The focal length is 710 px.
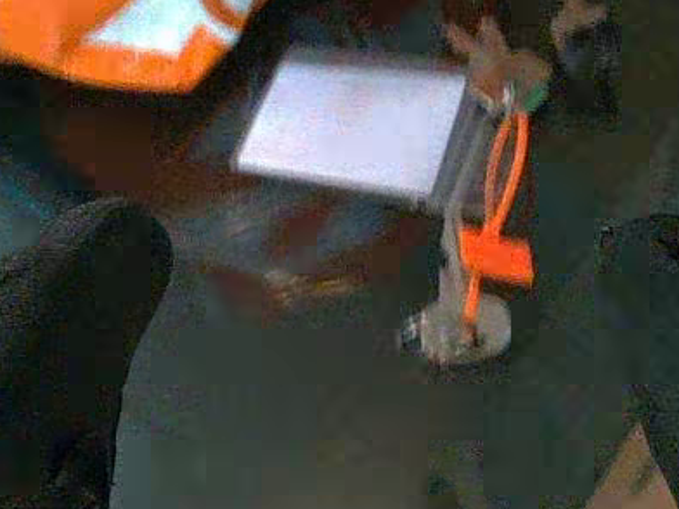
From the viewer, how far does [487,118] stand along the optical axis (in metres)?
0.254

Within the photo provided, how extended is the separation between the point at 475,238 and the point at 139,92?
0.184 m

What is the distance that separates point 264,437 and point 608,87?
0.171 m

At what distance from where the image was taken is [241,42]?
317mm

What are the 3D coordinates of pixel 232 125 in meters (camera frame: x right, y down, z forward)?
(-0.046, -0.056, 0.299)

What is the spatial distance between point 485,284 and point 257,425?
0.090 metres

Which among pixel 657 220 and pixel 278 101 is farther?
pixel 278 101

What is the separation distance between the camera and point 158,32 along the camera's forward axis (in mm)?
282

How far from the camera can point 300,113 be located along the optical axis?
0.286 metres

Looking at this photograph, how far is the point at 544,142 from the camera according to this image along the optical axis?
0.248 m

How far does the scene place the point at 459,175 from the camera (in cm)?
24.8

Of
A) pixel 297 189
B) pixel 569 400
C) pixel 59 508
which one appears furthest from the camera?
pixel 297 189

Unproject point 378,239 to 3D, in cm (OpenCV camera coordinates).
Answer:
(1.4, -0.5, 25.3)

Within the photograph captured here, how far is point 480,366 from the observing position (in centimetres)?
22.7

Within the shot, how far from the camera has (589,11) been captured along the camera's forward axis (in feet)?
0.844

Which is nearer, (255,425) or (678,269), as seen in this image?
(678,269)

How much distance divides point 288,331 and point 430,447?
6.3cm

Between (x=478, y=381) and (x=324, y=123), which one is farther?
(x=324, y=123)

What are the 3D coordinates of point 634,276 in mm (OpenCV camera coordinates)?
(37, 3, 90)

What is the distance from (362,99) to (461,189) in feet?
0.201

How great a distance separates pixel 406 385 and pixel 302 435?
38 millimetres

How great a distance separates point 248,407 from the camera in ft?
0.809

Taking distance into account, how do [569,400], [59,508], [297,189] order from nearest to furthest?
[59,508]
[569,400]
[297,189]
